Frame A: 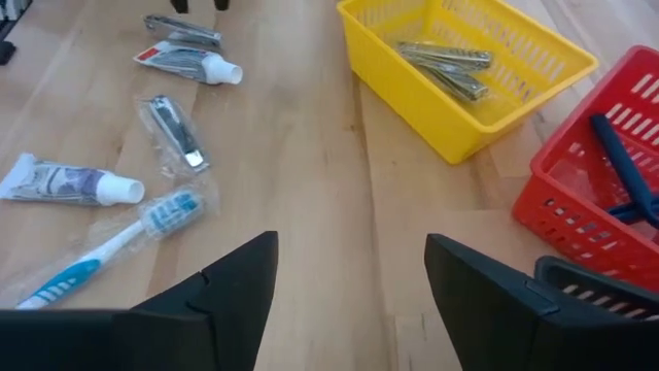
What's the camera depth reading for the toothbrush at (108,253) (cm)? ~20.0 centimetres
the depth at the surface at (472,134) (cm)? ~19.8 centimetres
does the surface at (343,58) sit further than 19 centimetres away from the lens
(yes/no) Yes
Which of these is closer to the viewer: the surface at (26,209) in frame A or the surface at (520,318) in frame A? The surface at (520,318) in frame A
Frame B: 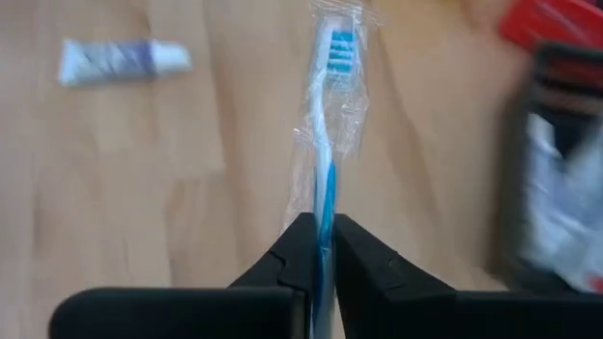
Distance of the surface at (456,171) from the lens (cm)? ~22.3 centimetres
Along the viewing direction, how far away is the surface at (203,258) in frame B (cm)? ~20.8 centimetres
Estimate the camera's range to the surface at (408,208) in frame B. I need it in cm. ~21.6 centimetres
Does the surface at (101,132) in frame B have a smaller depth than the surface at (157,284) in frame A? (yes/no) No
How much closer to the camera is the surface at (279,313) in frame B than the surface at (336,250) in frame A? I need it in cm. 17.4 centimetres
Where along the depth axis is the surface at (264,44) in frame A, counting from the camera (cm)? ~31.5 centimetres
